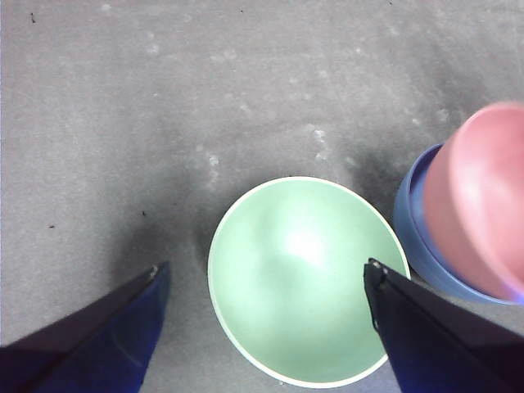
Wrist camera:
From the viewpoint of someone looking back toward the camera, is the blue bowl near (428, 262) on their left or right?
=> left
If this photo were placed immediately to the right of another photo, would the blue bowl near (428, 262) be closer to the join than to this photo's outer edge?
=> no
